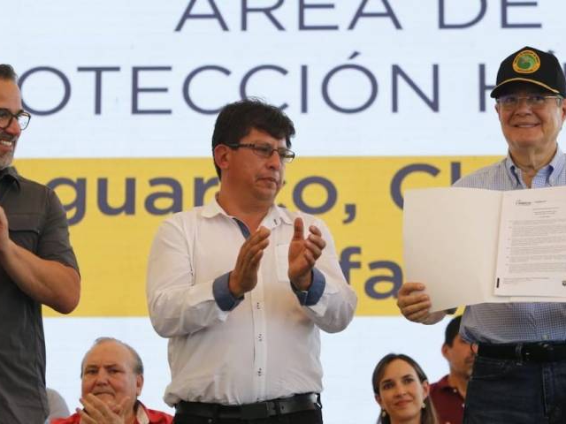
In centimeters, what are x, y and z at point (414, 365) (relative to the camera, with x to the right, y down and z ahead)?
(54, 63, 904)

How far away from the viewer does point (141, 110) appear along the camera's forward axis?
9.55m

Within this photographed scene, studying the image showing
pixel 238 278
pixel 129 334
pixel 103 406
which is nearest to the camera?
pixel 238 278

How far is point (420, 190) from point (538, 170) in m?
0.32

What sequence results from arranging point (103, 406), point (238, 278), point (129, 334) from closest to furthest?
point (238, 278), point (103, 406), point (129, 334)

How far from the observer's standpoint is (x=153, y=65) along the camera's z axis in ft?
31.5

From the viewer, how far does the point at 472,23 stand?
9.50 m

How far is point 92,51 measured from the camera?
31.7 ft

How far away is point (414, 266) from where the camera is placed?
18.9 feet

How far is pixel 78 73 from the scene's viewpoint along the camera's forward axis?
31.6ft

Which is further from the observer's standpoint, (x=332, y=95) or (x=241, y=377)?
(x=332, y=95)

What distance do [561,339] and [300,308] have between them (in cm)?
83

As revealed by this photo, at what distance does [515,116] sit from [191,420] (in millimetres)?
1180

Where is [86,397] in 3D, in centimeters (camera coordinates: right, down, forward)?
(-70, 66, 778)

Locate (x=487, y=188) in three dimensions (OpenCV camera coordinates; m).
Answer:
(0.55, -0.06, 5.91)

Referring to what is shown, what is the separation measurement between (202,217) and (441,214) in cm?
80

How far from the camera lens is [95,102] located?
31.5ft

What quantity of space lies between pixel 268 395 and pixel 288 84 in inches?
153

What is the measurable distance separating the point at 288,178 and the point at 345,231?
33 centimetres

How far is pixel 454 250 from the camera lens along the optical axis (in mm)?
5646

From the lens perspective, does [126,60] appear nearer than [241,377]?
No

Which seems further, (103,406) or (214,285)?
(103,406)

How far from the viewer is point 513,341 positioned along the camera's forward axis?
18.3 feet
